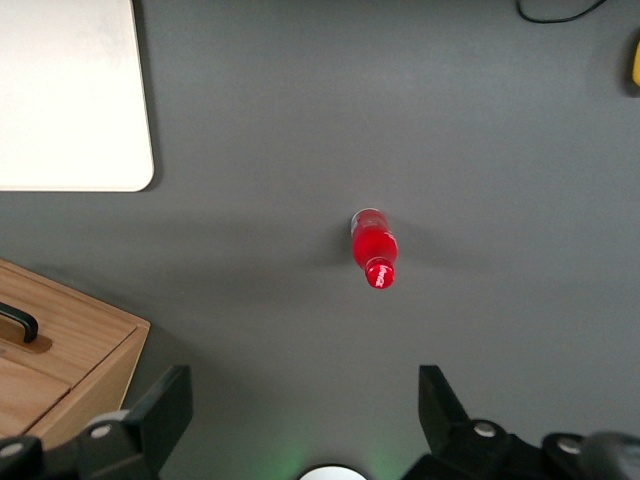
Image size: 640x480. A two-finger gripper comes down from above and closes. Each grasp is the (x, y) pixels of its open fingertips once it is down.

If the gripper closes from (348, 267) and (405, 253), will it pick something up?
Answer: Yes

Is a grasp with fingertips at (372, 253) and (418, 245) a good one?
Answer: No

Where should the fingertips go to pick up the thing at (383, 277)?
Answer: [[355, 272], [401, 260]]

